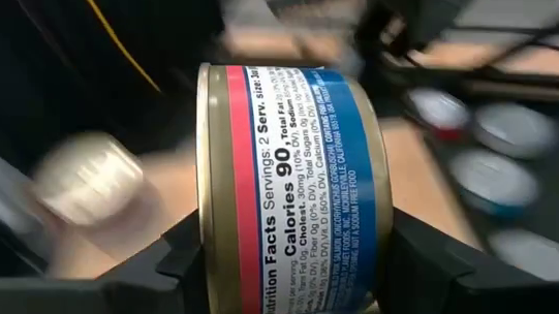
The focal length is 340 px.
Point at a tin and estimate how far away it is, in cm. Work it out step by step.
Pixel: (293, 175)
Edges: (198, 202), (389, 185)
Apparent span = sqrt((389 - 198)**2 + (202 - 185)**2) = 192 px
True span ~ 4.7 cm
Distance from the camera = focal length * true span / apparent span = 340 * 4.7 / 192 = 8.3 cm
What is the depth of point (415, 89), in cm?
62.7
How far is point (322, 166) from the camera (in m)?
0.081
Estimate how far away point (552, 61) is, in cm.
60.8
